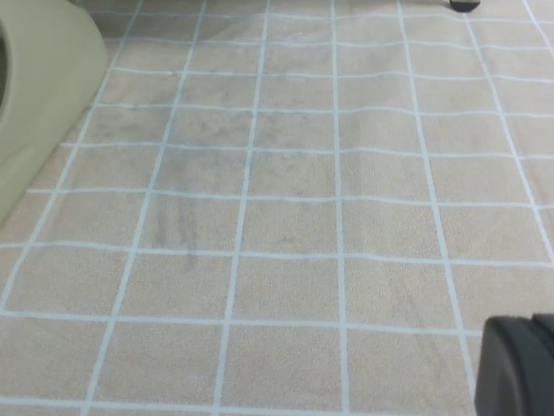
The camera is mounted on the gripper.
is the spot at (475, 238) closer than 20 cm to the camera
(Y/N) N
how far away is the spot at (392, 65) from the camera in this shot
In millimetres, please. 427 mm from the camera.
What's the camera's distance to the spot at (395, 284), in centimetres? Approximately 28.9 cm.
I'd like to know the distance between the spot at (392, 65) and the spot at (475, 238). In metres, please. About 0.160 m.
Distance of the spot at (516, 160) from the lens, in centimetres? Looks like 35.3 cm.
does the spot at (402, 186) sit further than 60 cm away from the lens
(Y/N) N
